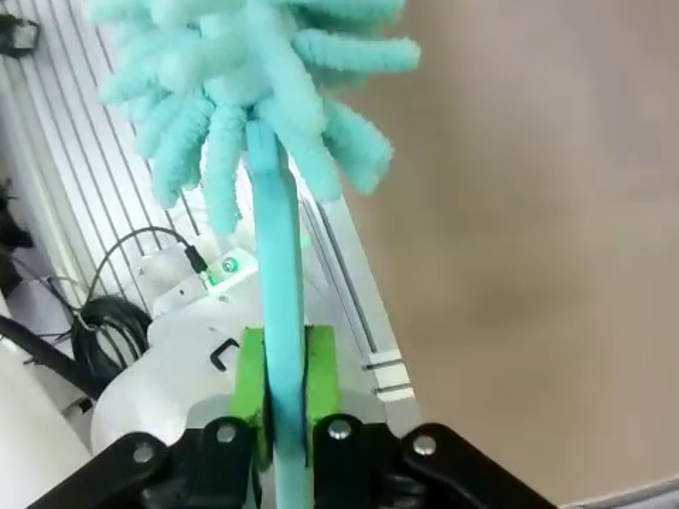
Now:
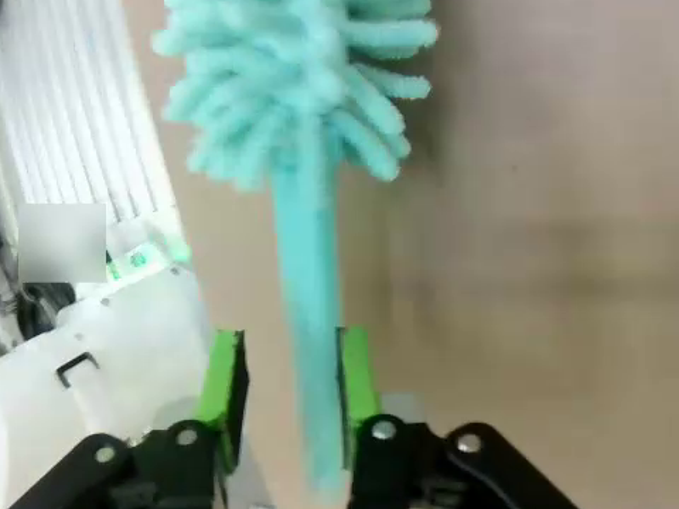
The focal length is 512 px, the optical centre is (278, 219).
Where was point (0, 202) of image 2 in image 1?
[48, 239]
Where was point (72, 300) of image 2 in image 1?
[138, 322]
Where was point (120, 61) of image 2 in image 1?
hidden
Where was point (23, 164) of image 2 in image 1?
[74, 195]
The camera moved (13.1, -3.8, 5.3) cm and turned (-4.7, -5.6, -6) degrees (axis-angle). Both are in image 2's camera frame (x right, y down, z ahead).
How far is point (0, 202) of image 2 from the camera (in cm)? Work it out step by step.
Match in image 1: (48, 239)
Lens distortion: too large to triangulate
Estimated depth ≈ 65.0 cm
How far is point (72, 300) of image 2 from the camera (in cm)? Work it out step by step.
Match in image 1: (138, 322)
Lens distortion: too large to triangulate
Estimated depth ≈ 60.3 cm
